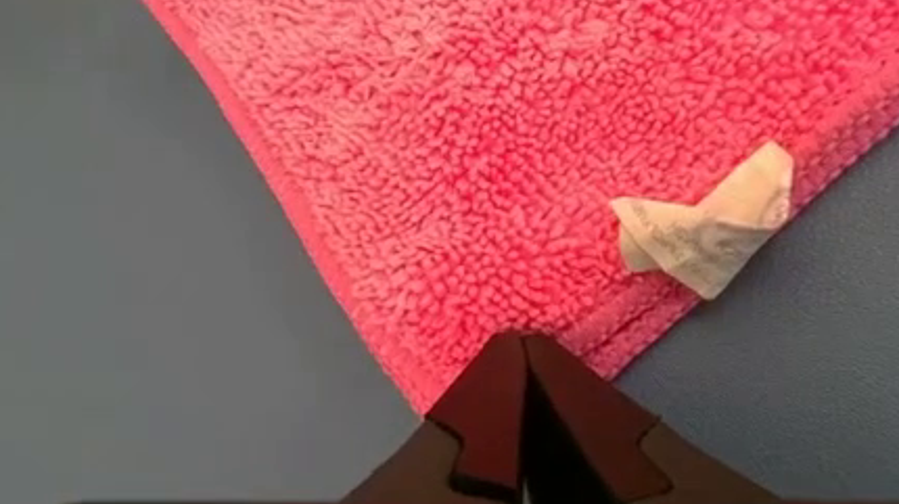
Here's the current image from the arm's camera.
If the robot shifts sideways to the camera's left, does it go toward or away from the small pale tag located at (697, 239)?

Away from.

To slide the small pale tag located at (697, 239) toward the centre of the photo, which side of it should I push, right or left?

Right.

